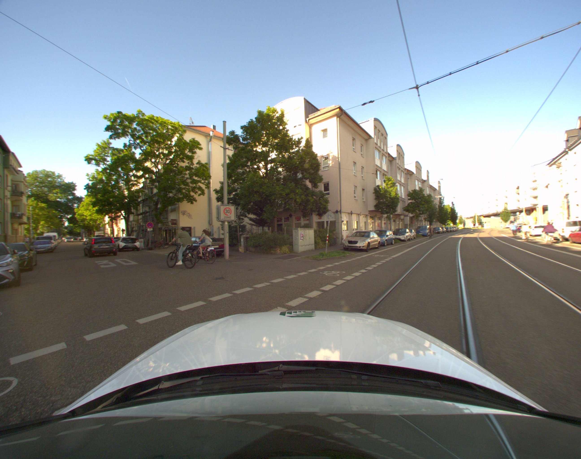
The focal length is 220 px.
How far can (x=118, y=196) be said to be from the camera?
99.5 ft

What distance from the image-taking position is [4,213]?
28.9 m

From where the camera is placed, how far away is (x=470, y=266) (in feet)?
26.4

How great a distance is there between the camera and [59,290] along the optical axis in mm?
6431

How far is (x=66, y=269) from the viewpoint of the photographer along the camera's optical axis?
10654 mm

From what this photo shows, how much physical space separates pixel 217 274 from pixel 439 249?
13.7 metres

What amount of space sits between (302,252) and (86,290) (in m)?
10.9

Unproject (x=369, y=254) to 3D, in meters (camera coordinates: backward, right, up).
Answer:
(-13.02, 4.49, -1.58)

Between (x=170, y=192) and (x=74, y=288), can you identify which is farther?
(x=170, y=192)

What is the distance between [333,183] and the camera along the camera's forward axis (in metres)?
21.4

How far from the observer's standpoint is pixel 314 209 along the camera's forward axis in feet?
53.1

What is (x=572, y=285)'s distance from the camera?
5259 millimetres

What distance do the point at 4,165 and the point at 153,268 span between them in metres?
38.7

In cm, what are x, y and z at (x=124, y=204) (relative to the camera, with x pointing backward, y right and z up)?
(-3042, -2372, 322)

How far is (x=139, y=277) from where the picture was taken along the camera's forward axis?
26.0ft

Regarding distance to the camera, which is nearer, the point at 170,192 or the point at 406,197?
the point at 170,192

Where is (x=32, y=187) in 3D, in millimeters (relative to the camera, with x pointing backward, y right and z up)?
(-75346, -90690, 14046)

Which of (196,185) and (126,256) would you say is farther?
(196,185)

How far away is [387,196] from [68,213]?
10826cm

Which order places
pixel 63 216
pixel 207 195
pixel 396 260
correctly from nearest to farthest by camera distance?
pixel 396 260
pixel 207 195
pixel 63 216

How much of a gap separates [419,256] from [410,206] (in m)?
28.3

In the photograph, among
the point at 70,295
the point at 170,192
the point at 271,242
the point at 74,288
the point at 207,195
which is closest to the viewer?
the point at 70,295

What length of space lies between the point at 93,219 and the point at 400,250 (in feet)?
267
